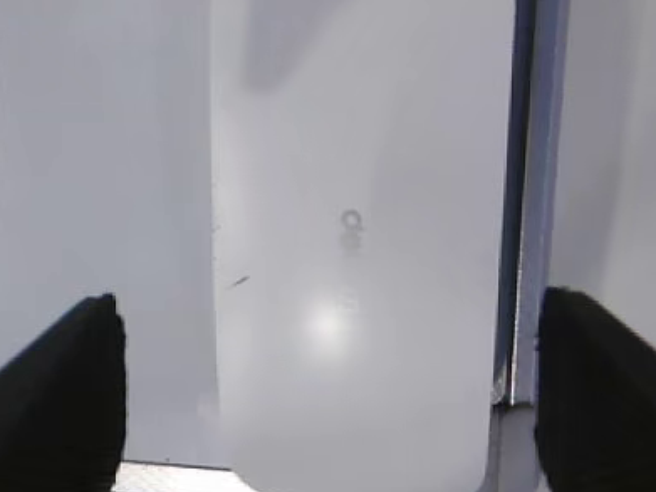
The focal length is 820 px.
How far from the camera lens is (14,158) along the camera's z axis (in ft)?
0.721

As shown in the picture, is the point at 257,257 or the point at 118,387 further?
the point at 257,257

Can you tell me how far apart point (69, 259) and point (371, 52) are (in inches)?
4.29

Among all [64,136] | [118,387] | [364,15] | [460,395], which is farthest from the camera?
[64,136]

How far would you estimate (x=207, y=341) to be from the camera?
228mm

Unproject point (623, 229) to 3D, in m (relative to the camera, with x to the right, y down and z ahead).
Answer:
(0.075, -0.004, 0.209)

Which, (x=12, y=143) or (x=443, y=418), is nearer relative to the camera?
(x=443, y=418)

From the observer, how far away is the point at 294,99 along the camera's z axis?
0.171 metres

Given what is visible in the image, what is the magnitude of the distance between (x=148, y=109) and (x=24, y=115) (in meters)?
0.034

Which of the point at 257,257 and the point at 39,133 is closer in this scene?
the point at 257,257

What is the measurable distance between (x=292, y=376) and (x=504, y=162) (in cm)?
6.7

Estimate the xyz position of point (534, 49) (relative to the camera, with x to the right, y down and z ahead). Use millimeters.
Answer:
(49, -46, 191)

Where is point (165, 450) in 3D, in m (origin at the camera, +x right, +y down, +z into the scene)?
(-0.046, 0.057, 0.238)

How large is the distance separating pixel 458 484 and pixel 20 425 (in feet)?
0.431

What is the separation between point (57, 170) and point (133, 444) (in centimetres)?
8.0

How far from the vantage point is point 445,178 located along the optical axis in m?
0.170

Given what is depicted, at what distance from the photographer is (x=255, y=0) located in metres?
0.170

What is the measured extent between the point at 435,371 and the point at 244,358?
0.141ft

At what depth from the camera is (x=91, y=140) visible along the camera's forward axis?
8.46 inches

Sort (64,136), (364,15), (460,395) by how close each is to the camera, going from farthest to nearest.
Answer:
1. (64,136)
2. (460,395)
3. (364,15)

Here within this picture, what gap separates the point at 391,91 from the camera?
16.8cm

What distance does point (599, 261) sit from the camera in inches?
8.39

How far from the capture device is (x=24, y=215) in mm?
225
